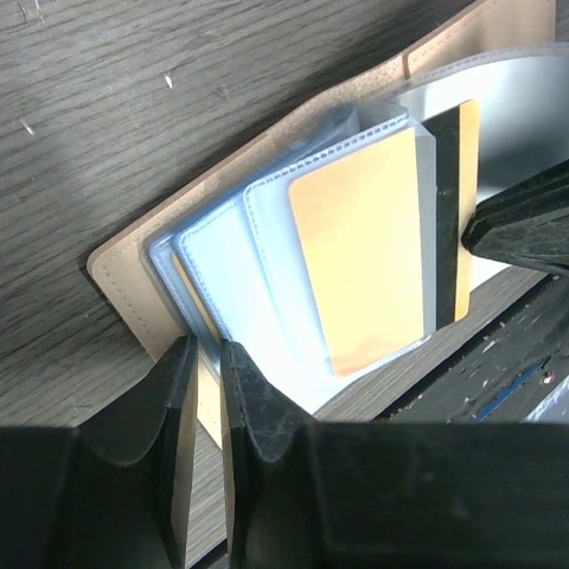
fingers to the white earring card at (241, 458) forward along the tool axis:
not in frame
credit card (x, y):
(453, 200)
